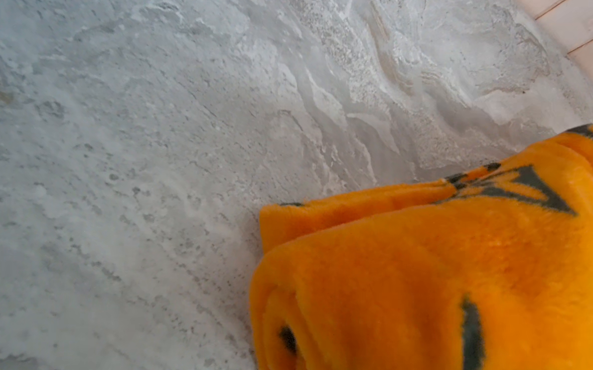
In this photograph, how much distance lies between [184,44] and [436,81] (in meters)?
0.149

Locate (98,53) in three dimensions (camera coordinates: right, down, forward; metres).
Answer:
(-0.070, -0.044, 0.124)

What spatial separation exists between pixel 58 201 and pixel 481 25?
27.4cm

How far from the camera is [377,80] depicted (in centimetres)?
18.3

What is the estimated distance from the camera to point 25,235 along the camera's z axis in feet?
0.348

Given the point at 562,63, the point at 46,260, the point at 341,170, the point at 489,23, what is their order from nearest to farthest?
the point at 46,260 < the point at 341,170 < the point at 489,23 < the point at 562,63

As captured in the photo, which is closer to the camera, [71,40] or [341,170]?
[71,40]

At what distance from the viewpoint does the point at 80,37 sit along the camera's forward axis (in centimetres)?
12.2

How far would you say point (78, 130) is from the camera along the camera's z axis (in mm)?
117

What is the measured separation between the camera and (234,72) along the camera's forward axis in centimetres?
14.6

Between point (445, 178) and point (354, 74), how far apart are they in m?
0.076

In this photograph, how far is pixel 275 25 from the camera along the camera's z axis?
0.159m

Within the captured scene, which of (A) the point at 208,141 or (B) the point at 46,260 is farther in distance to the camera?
(A) the point at 208,141

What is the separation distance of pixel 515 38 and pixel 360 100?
178mm

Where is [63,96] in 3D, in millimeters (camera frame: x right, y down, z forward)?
(-78, -27, 117)

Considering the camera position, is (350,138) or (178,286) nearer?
(178,286)

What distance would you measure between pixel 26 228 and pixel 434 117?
19.8 cm

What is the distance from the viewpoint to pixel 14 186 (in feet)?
0.351

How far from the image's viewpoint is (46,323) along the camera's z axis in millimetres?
105

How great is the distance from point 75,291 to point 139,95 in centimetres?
6.6

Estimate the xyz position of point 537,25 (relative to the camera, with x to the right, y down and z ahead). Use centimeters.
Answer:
(20.8, -12.9, 28.0)

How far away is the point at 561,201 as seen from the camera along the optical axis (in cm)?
10.5

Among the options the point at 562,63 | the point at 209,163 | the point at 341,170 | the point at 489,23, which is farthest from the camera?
the point at 562,63
